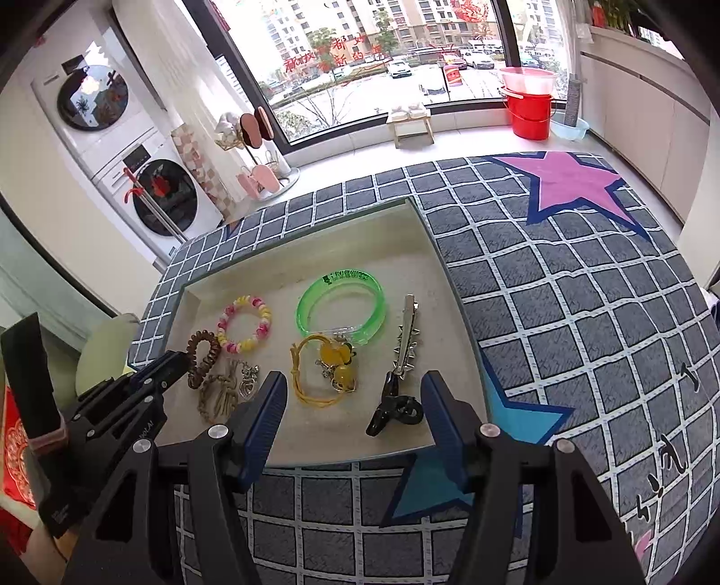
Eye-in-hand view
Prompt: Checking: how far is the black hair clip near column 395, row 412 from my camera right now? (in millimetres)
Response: 158 millimetres

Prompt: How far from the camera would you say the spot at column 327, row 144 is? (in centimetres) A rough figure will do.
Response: 172 centimetres

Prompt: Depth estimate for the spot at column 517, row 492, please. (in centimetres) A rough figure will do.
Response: 5 centimetres

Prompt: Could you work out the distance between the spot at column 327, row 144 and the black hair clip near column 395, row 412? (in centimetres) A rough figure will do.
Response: 199 centimetres

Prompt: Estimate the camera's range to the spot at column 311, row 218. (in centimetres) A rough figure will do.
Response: 34 centimetres

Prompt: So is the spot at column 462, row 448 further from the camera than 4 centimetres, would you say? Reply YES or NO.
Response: YES

